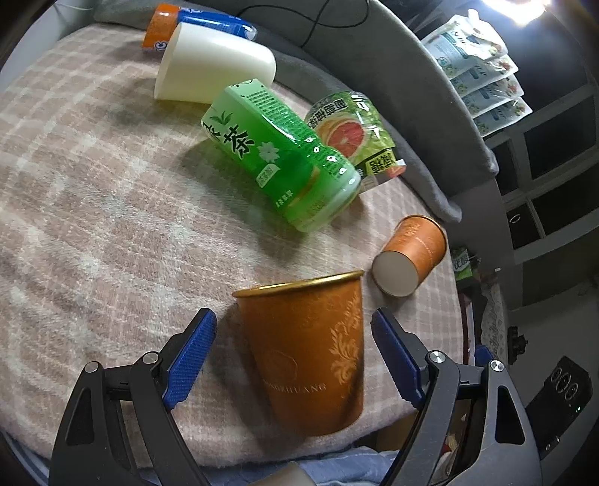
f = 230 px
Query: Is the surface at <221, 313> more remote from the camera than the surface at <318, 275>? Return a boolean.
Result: False
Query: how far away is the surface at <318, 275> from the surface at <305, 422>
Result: 11.5 cm.
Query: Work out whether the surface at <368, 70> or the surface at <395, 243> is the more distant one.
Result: The surface at <368, 70>.
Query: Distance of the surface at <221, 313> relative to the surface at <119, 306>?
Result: 6.1 cm.
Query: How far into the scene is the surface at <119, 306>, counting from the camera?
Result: 9.3 cm.
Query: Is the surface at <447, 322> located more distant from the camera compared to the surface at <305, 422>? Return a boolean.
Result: True
